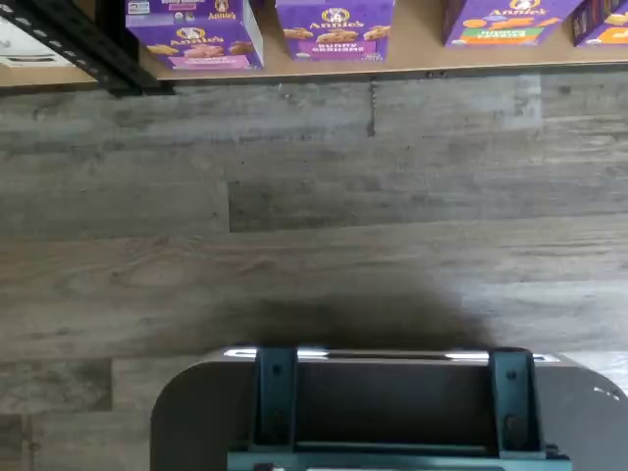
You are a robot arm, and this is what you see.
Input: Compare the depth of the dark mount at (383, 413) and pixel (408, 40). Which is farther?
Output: Farther: pixel (408, 40)
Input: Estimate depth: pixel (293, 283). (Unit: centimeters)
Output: 95.0 cm from the camera.
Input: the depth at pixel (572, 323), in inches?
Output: Roughly 36.4 in from the viewpoint.
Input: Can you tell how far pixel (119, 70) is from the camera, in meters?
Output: That's 0.841 m.
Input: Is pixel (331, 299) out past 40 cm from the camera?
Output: Yes
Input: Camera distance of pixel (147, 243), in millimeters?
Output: About 966 mm from the camera.
